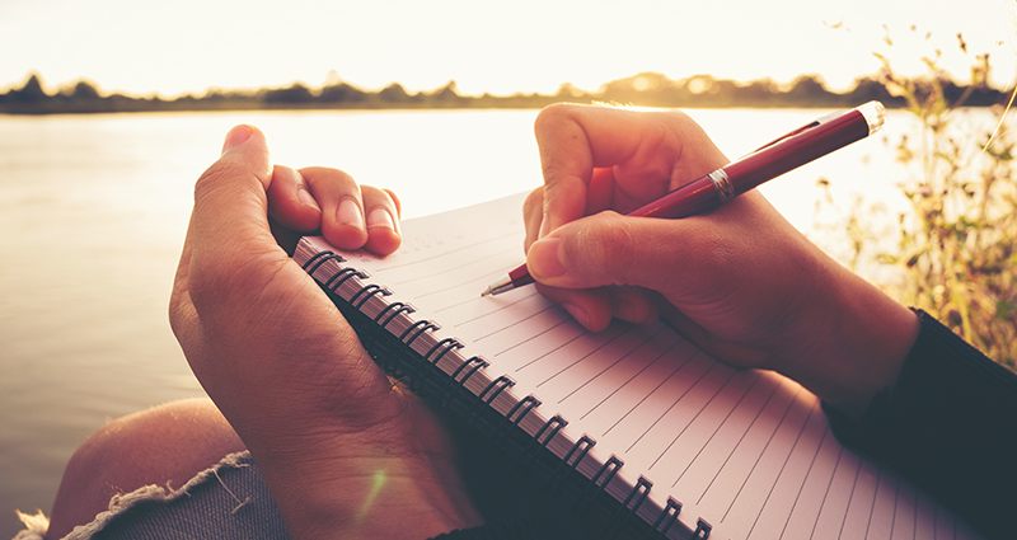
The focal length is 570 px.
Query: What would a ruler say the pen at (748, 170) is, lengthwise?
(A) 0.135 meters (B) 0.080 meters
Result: (A)
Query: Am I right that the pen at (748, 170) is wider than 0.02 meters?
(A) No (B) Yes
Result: (A)
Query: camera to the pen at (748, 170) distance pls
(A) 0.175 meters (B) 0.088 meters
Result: (A)
